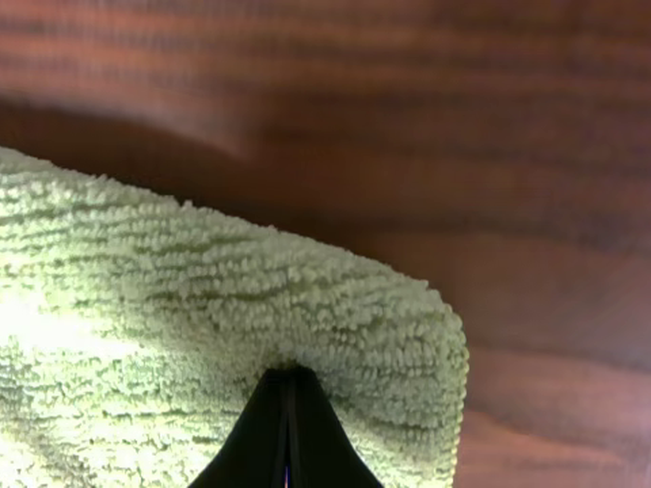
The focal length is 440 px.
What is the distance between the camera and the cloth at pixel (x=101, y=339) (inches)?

3.5 in

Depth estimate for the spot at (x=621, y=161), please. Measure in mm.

91 mm

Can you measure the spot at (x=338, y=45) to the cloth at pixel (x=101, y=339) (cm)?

7.6 cm

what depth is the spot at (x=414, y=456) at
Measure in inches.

3.9 in

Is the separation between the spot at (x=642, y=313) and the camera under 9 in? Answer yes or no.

yes

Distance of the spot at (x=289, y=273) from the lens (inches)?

3.3 in

